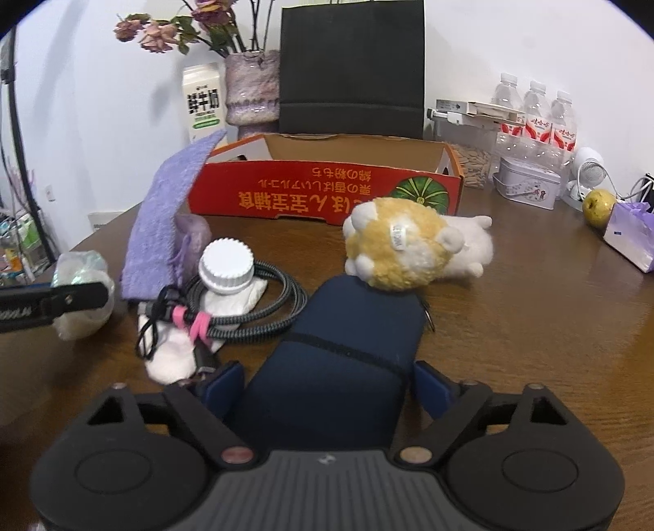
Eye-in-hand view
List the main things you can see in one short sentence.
There is a dark blue case, a plush toy, a coiled grey hose, a purple cloth, a red cardboard box, a black paper bag, flowers in a vase, a carton and some plastic bottles.
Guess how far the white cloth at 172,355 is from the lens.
about 160 mm
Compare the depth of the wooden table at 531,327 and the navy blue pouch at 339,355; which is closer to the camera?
the navy blue pouch
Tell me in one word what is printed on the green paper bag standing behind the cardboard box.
Black
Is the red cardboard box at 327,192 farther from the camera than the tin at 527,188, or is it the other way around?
the tin
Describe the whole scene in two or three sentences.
A cluttered brown wooden table stands against a white wall, with a black gripper reaching in from the bottom edge around a dark blue case. Behind the case are a plush toy, a coiled hose and a purple cloth. Further back are a cardboard box, a paper bag, a vase of flowers and several clear plastic bottles.
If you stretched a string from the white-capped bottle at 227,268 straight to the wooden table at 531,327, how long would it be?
about 225 mm
